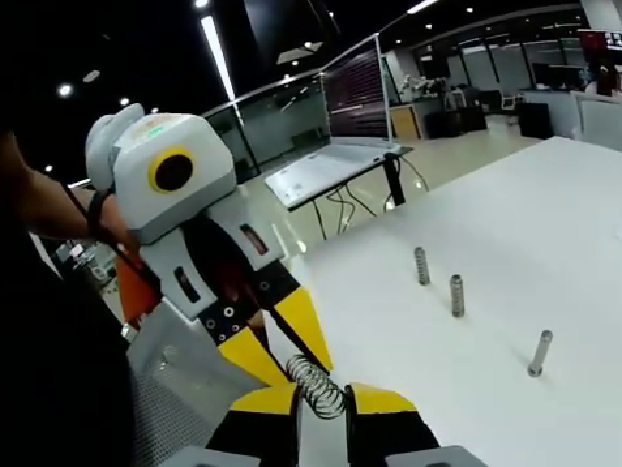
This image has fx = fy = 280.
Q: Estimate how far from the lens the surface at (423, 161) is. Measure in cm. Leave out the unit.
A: 356.4
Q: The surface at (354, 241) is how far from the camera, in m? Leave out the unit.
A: 0.566
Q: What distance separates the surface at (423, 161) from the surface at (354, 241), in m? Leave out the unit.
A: 3.502
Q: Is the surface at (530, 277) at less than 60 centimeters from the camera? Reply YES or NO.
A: YES
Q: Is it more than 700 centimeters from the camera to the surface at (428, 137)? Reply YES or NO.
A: NO
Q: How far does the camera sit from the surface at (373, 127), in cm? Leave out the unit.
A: 55.3
